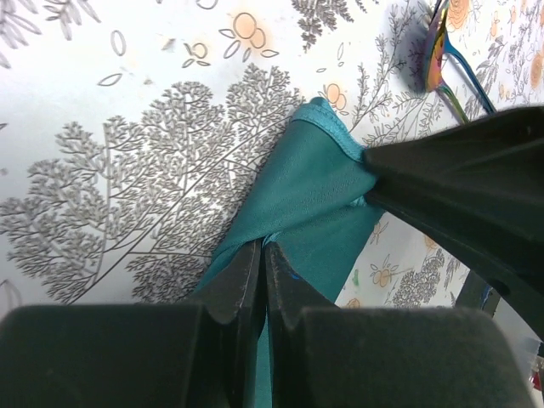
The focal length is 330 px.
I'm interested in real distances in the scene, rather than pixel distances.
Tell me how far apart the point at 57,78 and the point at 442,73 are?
24.7cm

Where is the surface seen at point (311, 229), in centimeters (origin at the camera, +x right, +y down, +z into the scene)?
(2.2, 1.0, 16.0)

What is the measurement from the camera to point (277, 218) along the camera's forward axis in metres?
0.142

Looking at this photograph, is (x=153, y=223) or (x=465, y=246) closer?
(x=153, y=223)

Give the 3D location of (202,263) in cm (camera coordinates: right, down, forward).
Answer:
(-2.6, 2.4, 14.0)

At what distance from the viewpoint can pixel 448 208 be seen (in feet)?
0.493

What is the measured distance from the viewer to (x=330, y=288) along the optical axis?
176 millimetres

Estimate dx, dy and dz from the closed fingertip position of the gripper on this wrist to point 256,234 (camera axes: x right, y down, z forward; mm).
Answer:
(-2, -7, -12)

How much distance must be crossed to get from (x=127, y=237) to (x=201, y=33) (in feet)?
0.264

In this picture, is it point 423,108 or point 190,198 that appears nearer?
point 190,198

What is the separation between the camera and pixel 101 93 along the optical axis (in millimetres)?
107

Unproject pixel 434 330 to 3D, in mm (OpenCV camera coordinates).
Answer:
(16, 12, 32)

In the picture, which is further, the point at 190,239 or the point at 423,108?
the point at 423,108

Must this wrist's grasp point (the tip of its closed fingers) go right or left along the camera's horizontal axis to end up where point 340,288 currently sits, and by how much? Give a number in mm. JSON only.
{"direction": "right", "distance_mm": 42}

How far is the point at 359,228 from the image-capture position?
177mm

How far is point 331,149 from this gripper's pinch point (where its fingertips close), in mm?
55

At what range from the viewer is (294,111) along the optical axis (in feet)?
0.505

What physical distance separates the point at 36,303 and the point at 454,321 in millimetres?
118

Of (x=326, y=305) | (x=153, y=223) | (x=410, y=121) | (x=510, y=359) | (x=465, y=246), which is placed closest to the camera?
(x=510, y=359)

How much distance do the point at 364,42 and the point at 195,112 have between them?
113 millimetres

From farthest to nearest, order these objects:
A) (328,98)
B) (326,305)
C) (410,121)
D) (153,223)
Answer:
1. (410,121)
2. (328,98)
3. (153,223)
4. (326,305)

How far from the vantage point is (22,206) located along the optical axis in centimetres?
9.8

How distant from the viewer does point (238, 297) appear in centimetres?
8.2

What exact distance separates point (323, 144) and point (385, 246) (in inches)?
4.41

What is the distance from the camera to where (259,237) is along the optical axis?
5.55 inches

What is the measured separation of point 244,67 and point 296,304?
0.102 m

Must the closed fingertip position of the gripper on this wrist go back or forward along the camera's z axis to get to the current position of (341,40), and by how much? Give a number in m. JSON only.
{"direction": "forward", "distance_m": 0.022}
